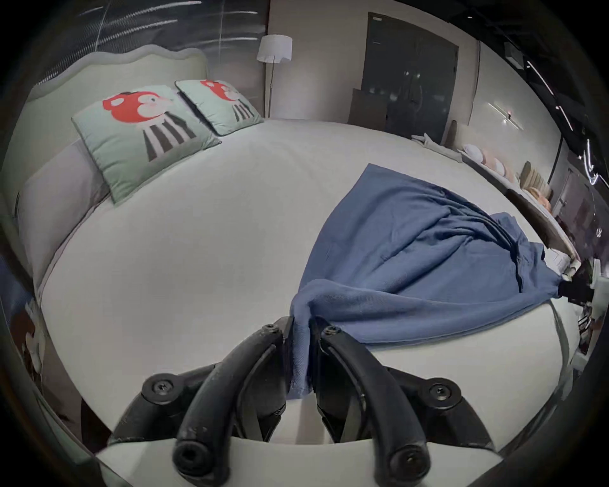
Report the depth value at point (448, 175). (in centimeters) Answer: 49 centimeters
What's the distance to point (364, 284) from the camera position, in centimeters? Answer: 16 centimeters
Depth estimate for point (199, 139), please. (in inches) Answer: 17 inches
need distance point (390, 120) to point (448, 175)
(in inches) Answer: 93 inches
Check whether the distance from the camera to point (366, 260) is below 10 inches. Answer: yep
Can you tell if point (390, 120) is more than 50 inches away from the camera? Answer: yep
